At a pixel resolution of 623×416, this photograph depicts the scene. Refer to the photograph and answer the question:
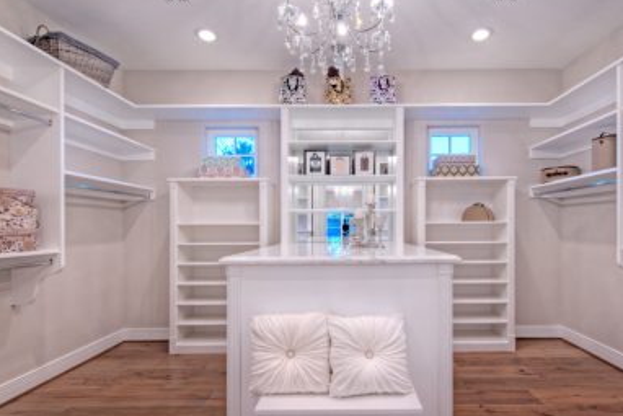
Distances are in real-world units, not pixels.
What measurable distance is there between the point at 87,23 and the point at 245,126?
155cm

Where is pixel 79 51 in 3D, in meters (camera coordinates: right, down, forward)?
(-1.68, -1.15, 2.92)

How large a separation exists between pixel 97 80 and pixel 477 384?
3770 millimetres

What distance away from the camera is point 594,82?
111 inches

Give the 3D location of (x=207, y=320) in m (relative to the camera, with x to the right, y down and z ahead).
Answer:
(-0.98, 1.09, 3.73)

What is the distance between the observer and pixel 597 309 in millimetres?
3177

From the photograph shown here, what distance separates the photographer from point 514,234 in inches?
142

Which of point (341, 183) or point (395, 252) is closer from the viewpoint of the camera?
point (395, 252)

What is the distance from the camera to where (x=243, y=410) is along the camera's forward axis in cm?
189

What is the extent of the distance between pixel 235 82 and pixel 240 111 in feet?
1.49

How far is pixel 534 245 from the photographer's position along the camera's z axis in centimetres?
375

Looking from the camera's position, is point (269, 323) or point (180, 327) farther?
point (180, 327)

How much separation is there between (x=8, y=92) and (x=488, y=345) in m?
4.05

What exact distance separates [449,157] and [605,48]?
5.22 ft

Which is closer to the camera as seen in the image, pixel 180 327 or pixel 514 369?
pixel 514 369

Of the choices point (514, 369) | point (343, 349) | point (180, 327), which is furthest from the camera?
point (180, 327)

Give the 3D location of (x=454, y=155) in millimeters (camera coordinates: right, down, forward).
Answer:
(1477, -529, 3730)

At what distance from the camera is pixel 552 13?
279 cm

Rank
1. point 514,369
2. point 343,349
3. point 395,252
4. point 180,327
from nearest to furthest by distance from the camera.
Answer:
point 343,349 < point 395,252 < point 514,369 < point 180,327

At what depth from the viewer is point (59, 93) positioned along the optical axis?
259cm

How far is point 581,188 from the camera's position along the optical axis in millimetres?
3160

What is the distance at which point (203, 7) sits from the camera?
9.53 feet

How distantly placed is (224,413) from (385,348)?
1347 mm
